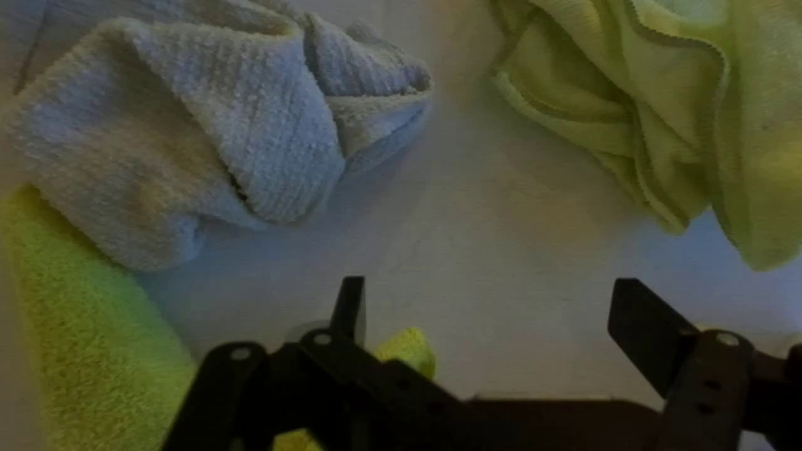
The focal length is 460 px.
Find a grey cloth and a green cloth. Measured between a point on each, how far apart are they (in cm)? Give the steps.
Grey cloth: pixel (221, 104), depth ~ 17.6 cm
Green cloth: pixel (658, 79), depth ~ 21.2 cm
Offset in the image plane ~ 18.8 cm
Depth offset = 21.2 - 17.6 = 3.6 cm
Total distance = sqrt(offset in the image plane**2 + depth offset**2) = sqrt(18.8**2 + 3.6**2) = 19.1 cm
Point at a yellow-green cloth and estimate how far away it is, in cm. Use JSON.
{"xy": [113, 361], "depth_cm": 19.4}
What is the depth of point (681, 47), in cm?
20.1
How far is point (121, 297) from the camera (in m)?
0.204
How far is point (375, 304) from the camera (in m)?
0.247
